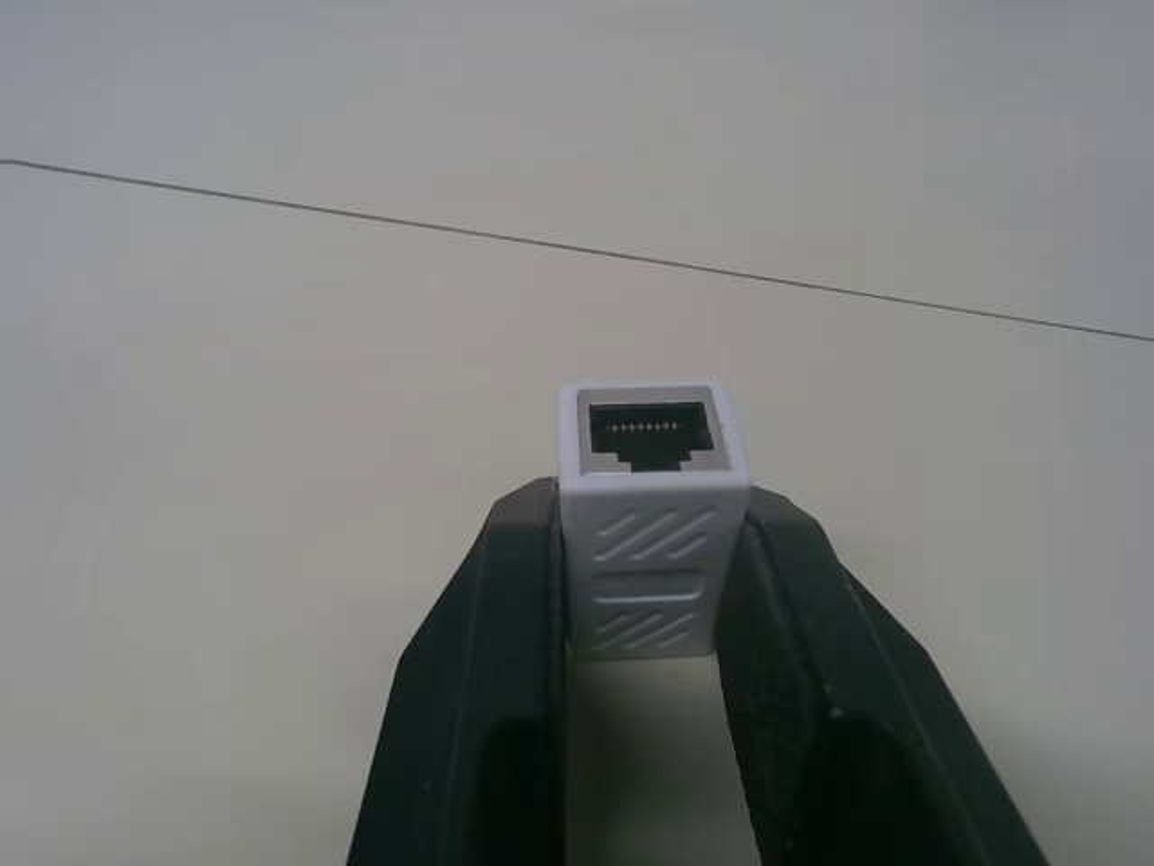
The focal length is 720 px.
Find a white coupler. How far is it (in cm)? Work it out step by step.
Pixel: (650, 506)
Edge pixels: (561, 522), (740, 520)
Size in pixels = √((740 - 561)² + (522 - 520)²) = 179 px
True size ≈ 2.0 cm
Distance from the camera = focal length · true size / size in pixels = 720 · 2.0 / 179 = 8.0 cm
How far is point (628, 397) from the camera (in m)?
0.083
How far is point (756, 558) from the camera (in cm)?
7.5
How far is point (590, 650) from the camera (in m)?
0.093
